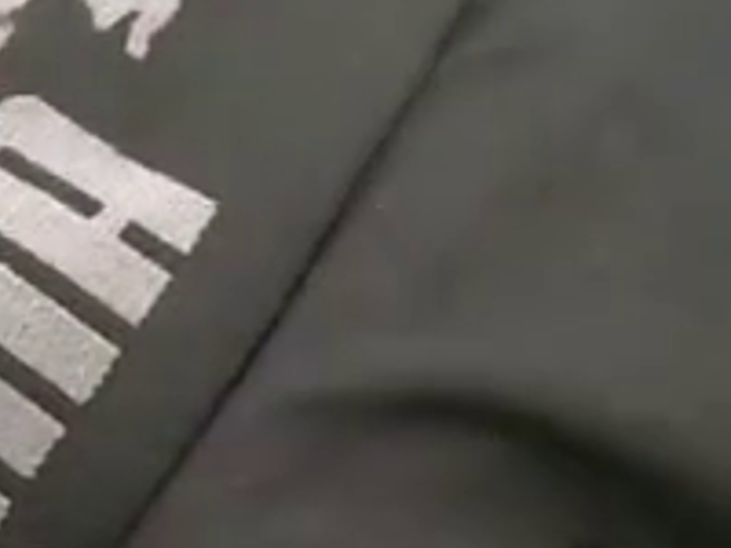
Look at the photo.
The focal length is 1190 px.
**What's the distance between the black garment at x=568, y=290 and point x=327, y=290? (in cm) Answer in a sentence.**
Between the black garment at x=568, y=290 and point x=327, y=290, the distance is 2.4 cm.

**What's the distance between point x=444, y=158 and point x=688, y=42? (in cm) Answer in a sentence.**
Between point x=444, y=158 and point x=688, y=42, the distance is 3.1 cm.

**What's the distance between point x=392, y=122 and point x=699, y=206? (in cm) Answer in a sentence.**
Between point x=392, y=122 and point x=699, y=206, the distance is 3.2 cm.

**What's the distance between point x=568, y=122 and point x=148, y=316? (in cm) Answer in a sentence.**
Between point x=568, y=122 and point x=148, y=316, the distance is 4.9 cm.

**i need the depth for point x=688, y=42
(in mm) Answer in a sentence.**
Along the camera's viewing axis, point x=688, y=42 is 137 mm out.

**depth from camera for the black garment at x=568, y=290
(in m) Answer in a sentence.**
The depth of the black garment at x=568, y=290 is 0.121 m.

